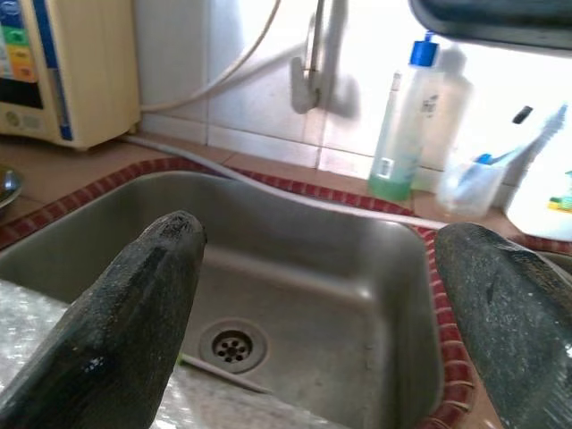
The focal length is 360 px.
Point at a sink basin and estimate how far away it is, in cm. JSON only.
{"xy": [295, 259], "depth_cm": 54.6}
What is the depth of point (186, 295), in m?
0.08
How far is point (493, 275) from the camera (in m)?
0.08
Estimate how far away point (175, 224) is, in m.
0.09
